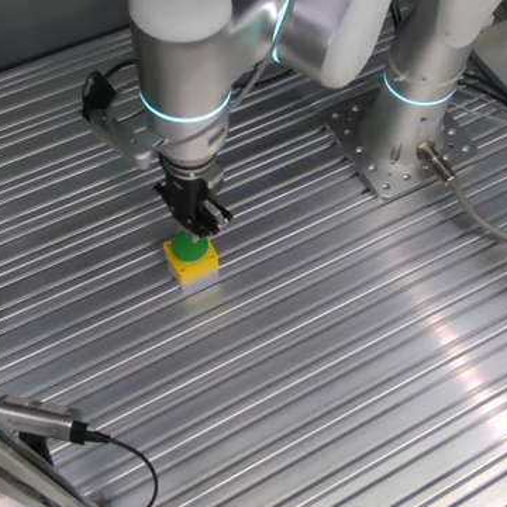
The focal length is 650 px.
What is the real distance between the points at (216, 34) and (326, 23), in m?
0.114
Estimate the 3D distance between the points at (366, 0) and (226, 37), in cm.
14.3
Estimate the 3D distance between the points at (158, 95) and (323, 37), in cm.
17.6
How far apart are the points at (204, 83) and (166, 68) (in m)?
0.044
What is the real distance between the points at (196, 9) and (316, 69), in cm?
15.4
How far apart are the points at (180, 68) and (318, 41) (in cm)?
14.1
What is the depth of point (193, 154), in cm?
74.4
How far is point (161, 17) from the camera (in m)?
0.575
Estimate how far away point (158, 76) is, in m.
0.642
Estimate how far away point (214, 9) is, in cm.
58.2
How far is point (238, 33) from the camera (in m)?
0.634
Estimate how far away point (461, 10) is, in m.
0.896
